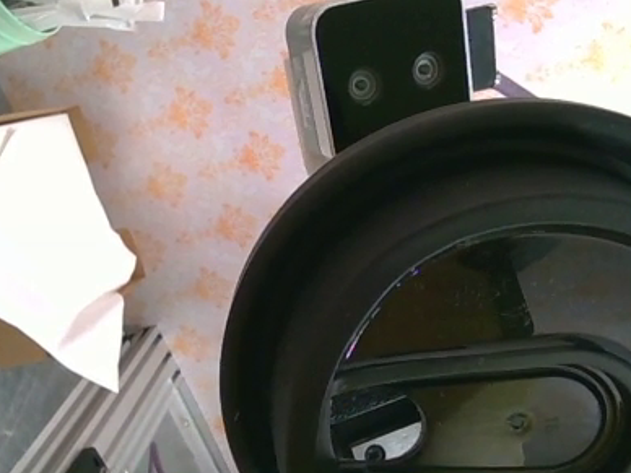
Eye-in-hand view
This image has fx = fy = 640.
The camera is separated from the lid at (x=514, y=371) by 10 cm.
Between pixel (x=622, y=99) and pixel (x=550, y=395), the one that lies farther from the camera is pixel (x=622, y=99).
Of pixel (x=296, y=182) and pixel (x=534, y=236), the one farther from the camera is pixel (x=296, y=182).
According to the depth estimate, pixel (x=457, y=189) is 9 cm from the camera.
